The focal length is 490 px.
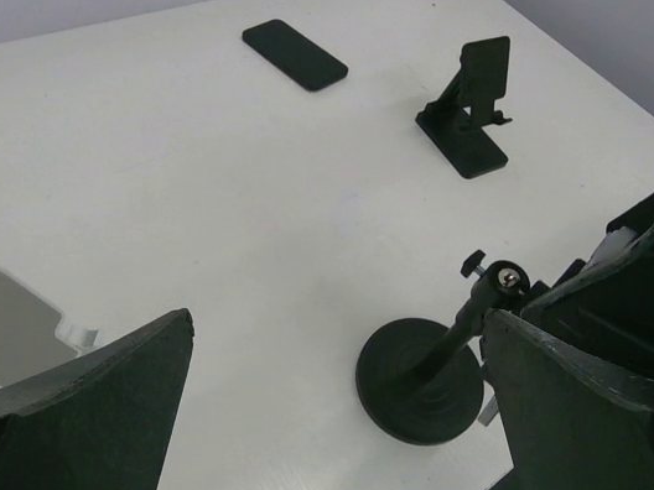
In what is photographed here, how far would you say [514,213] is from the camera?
0.548 m

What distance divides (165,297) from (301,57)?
38.1 centimetres

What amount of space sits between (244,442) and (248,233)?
200 mm

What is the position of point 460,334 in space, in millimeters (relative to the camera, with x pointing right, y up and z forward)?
(91, -62, 328)

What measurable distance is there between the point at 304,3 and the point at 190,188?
0.394m

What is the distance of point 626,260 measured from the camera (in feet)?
0.511

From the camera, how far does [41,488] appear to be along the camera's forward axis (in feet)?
0.244

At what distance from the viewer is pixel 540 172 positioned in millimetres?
592

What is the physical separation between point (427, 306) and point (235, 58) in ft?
1.339

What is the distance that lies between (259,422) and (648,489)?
349mm

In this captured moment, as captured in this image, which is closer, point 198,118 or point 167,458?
point 167,458

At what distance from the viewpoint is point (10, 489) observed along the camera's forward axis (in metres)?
0.068

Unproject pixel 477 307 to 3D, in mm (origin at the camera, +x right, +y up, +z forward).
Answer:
(94, -39, 298)

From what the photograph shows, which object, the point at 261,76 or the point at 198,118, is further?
the point at 261,76

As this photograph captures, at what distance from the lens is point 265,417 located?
38.6 centimetres

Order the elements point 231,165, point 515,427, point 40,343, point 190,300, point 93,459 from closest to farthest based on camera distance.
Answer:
point 93,459, point 515,427, point 40,343, point 190,300, point 231,165

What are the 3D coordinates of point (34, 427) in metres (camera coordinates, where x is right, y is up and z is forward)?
(-0.044, -0.028, 0.073)

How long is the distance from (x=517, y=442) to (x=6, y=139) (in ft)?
1.876

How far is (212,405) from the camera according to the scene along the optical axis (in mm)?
386

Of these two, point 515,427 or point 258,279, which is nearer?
point 515,427

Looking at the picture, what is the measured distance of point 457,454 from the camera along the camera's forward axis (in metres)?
0.387

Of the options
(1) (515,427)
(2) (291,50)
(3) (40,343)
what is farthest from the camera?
(2) (291,50)

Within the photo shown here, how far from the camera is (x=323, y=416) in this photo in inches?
15.45
